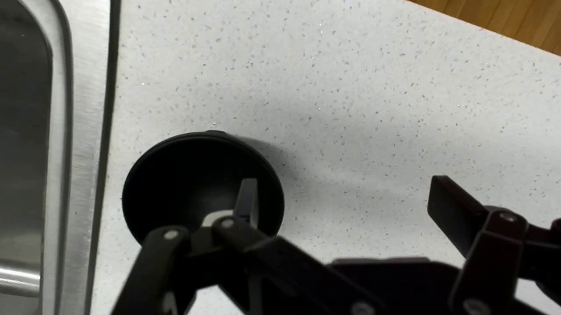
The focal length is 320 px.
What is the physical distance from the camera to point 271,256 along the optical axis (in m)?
0.092

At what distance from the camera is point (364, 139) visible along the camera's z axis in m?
0.303

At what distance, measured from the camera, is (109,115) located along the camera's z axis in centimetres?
28.0

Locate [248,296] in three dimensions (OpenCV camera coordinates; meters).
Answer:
(-0.011, 0.044, 0.103)

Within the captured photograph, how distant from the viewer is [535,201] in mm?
344

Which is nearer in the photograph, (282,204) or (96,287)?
(282,204)

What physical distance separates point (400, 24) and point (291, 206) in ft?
0.629

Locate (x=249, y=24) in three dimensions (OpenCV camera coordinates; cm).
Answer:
(-2.7, -10.8, 25.9)

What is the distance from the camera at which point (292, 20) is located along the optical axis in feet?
0.852

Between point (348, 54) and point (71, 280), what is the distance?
36.0 cm

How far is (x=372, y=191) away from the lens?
0.324m

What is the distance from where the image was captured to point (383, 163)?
313 millimetres

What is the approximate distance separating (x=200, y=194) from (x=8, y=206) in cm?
27.0

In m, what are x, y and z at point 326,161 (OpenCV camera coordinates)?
(0.041, 0.003, 0.308)

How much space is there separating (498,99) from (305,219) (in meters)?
0.214

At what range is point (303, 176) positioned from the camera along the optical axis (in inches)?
12.34

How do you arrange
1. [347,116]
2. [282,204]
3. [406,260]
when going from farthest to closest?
[347,116], [282,204], [406,260]

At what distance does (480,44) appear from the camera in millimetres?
277

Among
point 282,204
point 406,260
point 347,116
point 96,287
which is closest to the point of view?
point 406,260

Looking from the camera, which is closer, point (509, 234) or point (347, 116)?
point (509, 234)

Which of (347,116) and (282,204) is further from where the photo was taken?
(347,116)

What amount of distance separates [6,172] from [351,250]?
0.373 m

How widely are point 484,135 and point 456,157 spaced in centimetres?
3.2
